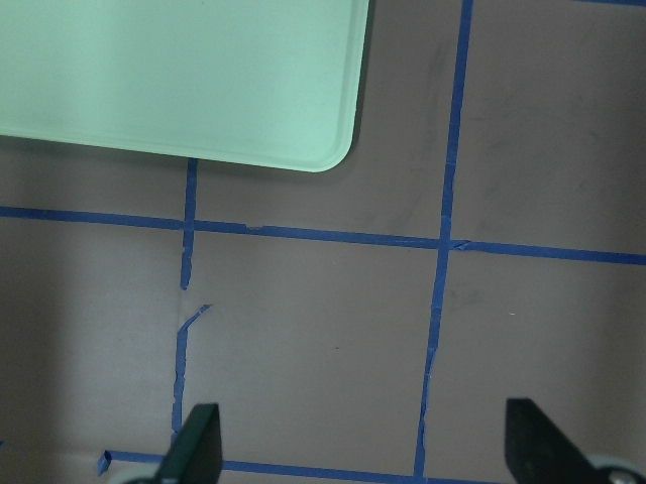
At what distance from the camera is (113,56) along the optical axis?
430mm

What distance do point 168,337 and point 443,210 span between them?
0.289m

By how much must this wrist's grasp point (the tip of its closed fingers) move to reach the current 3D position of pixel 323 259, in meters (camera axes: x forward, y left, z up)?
(0.283, 0.013, 0.043)

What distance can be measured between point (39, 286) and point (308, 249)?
0.856 feet

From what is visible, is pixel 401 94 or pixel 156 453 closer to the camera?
pixel 401 94

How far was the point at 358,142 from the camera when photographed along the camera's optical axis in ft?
1.426

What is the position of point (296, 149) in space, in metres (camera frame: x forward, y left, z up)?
(0.434, 0.026, 0.087)

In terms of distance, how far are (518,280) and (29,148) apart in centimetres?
47.8

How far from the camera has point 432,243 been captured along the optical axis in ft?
1.447

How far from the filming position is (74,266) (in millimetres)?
447

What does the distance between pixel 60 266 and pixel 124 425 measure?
6.54 inches

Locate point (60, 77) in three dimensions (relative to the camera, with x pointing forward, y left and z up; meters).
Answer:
(0.433, 0.245, 0.155)

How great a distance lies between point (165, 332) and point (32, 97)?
25.2 centimetres

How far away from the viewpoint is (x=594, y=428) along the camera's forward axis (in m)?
0.452

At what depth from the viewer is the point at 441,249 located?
441 mm

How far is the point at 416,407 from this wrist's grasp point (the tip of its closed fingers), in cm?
31.8

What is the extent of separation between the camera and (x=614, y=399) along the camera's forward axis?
1.475ft

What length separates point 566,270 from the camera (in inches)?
17.37

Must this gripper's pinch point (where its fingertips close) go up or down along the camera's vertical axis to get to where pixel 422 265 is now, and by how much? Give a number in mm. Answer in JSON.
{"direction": "up", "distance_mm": 37}

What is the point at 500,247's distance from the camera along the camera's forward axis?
1.445 feet

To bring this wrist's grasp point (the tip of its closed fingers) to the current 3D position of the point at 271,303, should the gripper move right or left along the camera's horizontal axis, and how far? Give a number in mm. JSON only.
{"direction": "left", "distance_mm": 63}

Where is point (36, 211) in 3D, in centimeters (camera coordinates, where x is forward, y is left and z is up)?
(44.4, 27.3, 3.1)

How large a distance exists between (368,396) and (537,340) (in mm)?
170
